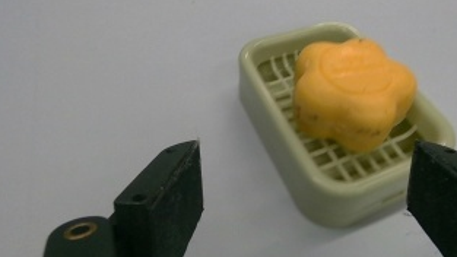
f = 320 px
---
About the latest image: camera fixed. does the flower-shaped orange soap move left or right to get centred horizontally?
Left
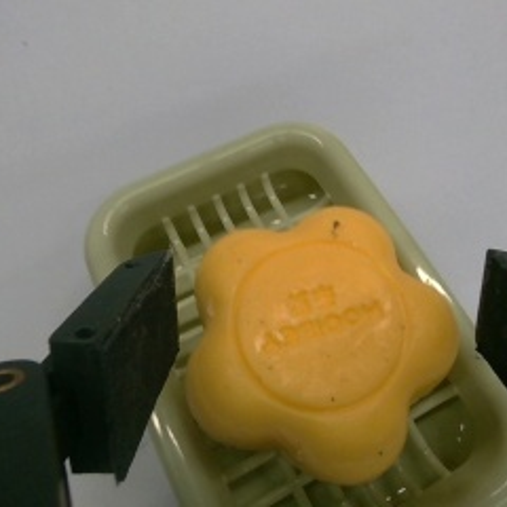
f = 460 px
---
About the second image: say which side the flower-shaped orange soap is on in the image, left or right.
Right
